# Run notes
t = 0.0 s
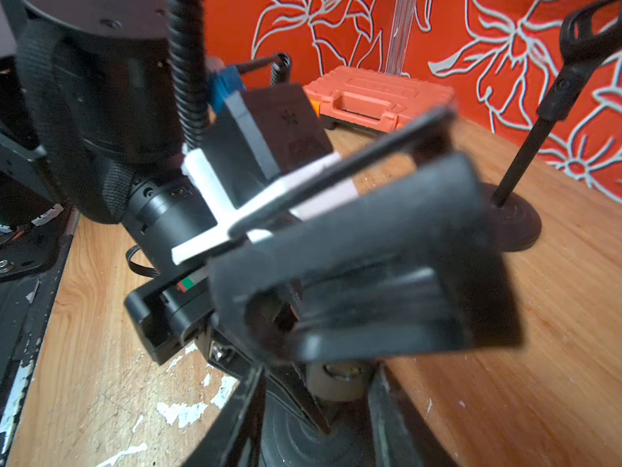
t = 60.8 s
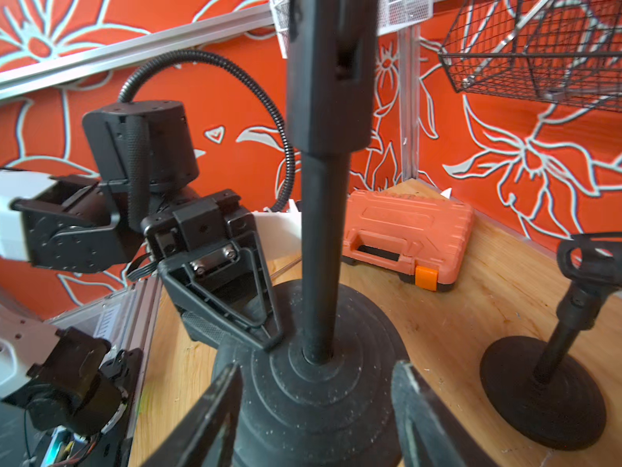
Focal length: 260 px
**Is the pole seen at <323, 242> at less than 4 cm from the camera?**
Nope

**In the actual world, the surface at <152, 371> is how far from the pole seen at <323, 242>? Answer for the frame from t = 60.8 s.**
About 51.2 cm

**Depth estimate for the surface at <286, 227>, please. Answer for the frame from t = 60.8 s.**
About 22.5 cm

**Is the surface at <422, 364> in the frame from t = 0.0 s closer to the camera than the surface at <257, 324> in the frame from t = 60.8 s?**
Nope

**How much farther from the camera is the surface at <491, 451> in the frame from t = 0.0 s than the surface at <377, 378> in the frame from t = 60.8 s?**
5.5 cm

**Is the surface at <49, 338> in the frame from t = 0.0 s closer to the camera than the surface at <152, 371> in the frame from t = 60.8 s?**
Yep

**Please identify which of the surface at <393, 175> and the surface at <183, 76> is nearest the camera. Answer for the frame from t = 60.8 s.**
The surface at <183, 76>

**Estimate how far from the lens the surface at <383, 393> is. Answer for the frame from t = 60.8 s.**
About 12.7 cm

